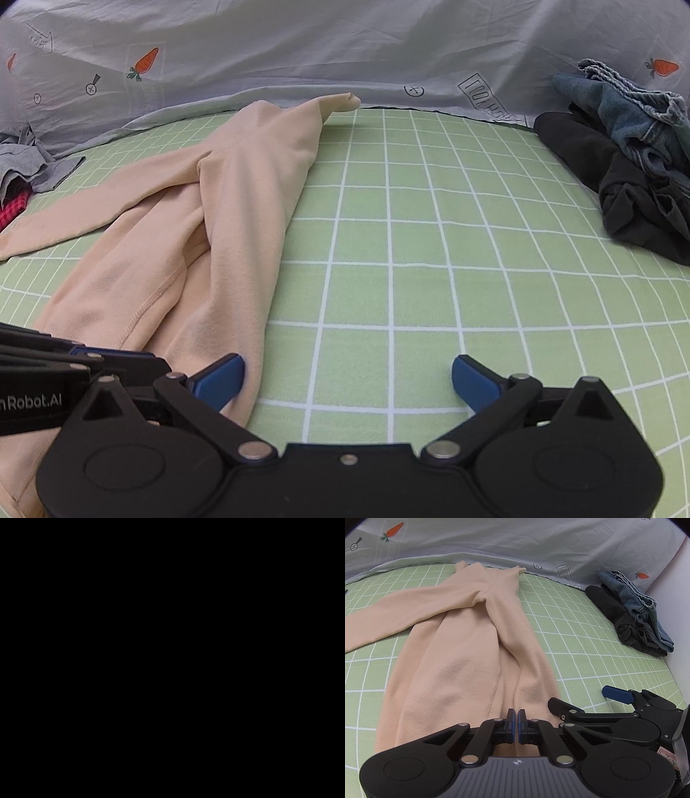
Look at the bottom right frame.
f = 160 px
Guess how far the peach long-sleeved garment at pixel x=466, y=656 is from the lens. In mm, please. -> about 160 mm
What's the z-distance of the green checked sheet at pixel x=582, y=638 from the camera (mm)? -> about 287 mm
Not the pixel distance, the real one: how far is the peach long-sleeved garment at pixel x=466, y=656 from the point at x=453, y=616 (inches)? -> about 3.0 in
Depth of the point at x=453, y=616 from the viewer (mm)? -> about 195 mm
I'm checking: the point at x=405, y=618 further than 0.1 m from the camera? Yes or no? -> yes
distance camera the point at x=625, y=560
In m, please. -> about 0.350 m
